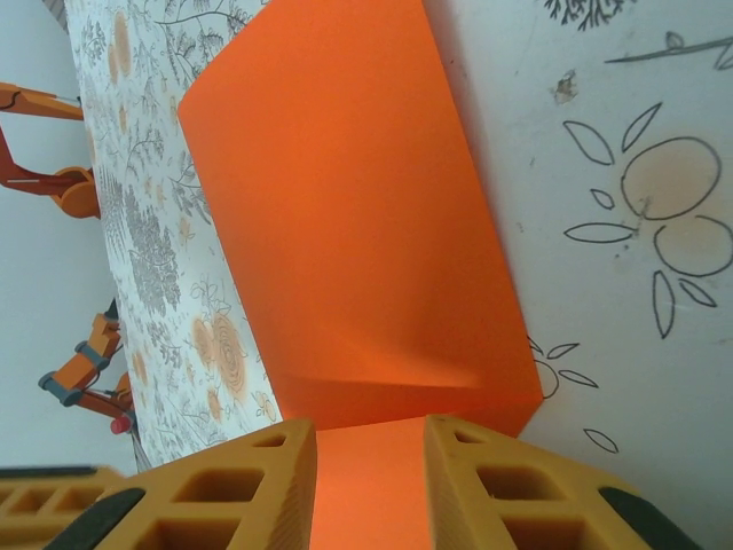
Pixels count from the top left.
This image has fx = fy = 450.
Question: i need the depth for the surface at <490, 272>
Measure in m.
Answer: About 0.091 meters.

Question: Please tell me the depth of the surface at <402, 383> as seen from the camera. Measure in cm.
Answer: About 11.8 centimeters.

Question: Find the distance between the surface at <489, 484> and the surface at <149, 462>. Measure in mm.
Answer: About 588 millimeters.

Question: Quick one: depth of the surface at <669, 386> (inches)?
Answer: About 2.7 inches.

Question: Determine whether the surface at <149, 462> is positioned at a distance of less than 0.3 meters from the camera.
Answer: Nope.

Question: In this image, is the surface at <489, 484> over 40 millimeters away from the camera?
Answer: Yep.

